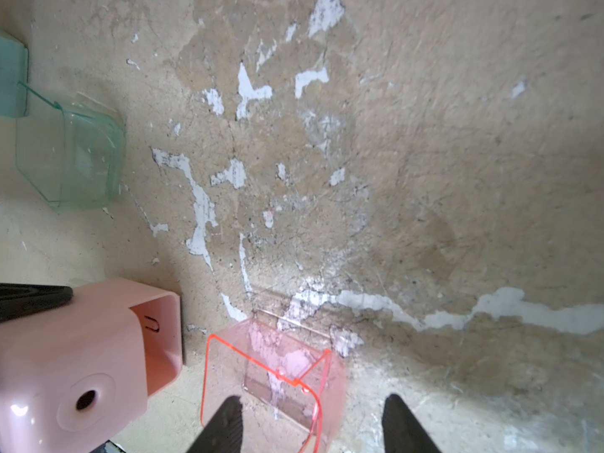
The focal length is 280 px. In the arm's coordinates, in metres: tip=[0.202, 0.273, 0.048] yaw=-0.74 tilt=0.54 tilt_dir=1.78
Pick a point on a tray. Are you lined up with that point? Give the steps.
Tray: at (280, 370)
Where the gripper would land: (349, 355)
Offset right in the image ≈ -0.038 m
Offset up in the image ≈ -0.017 m
Image right, in the arm's axes = (cos(yaw), sin(yaw)) = (cos(-0.74), sin(-0.74)) = (0.738, -0.674)
Image up, in the arm's axes = (-sin(yaw), cos(yaw)) = (0.674, 0.738)
Move = offset right × image right + offset up × image up = -0.038 × (0.738, -0.674) + (-0.017) × (0.674, 0.738) = (-0.040, 0.013) m
Goal = tip + move = (0.202, 0.273) + (-0.040, 0.013) = (0.162, 0.286) m
Length of the move = √((-0.040)² + 0.013²) = 0.042 m
Lined up (within 0.02 m)? 0.042 ≥ 0.02, so no
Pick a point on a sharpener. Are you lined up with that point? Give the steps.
Sharpener: at (52, 370)
Where the gripper would land: (349, 355)
Offset right in the image ≈ -0.095 m
Offset up in the image ≈ 0.005 m (measured parallel to the ground, though from here the point appears below the landing spot)
Image right, in the arm's axes = (cos(yaw), sin(yaw)) = (cos(-0.74), sin(-0.74)) = (0.738, -0.674)
Image up, in the arm's axes = (-sin(yaw), cos(yaw)) = (0.674, 0.738)
Move = offset right × image right + offset up × image up = -0.095 × (0.738, -0.674) + 0.005 × (0.674, 0.738) = (-0.067, 0.068) m
Goal = tip + move = (0.202, 0.273) + (-0.067, 0.068) = (0.135, 0.341) m
Length of the move = √((-0.067)² + 0.068²) = 0.095 m
Lined up (within 0.02 m)? 0.095 ≥ 0.02, so no
